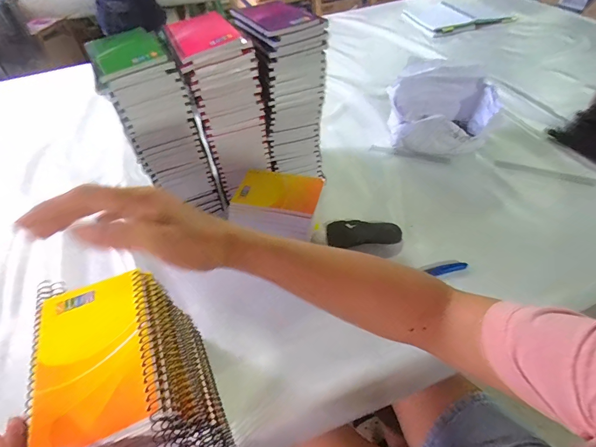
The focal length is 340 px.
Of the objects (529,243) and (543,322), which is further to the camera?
(529,243)

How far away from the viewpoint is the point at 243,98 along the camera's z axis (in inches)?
18.23

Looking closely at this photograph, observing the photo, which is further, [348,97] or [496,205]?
[348,97]

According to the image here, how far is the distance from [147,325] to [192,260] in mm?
77

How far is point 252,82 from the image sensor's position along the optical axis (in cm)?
45.2

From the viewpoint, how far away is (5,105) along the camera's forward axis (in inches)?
36.15

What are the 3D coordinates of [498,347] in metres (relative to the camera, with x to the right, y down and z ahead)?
(0.146, 0.090, 0.244)

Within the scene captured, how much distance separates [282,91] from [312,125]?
7.2cm

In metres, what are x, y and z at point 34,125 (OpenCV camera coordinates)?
(-0.668, -0.249, 0.848)

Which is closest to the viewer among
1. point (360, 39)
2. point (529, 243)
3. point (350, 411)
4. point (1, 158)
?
point (350, 411)

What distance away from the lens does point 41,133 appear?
2.705 feet

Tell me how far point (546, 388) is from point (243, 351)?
1.038ft

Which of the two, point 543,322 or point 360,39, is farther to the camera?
point 360,39

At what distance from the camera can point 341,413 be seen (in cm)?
40.6

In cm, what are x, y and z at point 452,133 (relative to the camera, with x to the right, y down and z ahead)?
(25.5, -14.9, 55.4)

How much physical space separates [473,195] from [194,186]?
19.19 inches

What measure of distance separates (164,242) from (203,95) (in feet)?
0.94

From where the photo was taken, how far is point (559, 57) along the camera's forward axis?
2.775ft

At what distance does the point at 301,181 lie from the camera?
51.8 centimetres

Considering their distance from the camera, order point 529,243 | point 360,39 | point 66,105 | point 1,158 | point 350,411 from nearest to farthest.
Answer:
point 350,411
point 529,243
point 1,158
point 66,105
point 360,39

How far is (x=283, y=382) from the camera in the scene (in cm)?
41.2

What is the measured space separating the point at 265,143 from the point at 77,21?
6.600 feet

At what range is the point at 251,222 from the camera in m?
0.51
